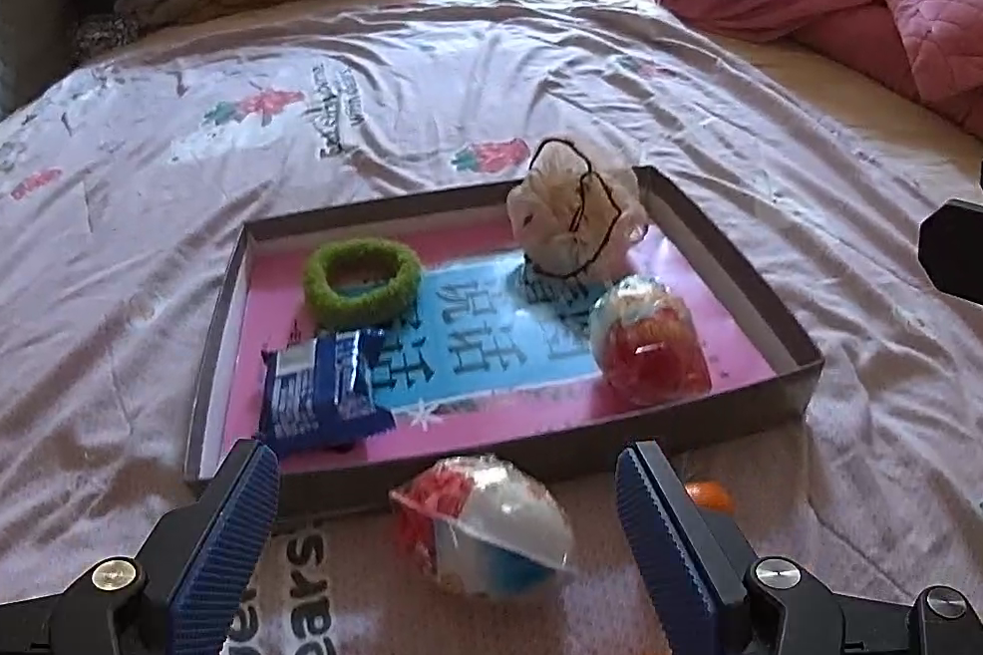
Camera's view: is rightward or leftward the way to push the blue snack packet at <324, 385> so it ends up touching the wrapped red-orange packet at <648, 345>?
rightward

Were the wrist camera rolled upside down about its lens axis, would the blue snack packet at <324, 385> show up to the left or right of the wrapped red-orange packet at <648, 345>?
right

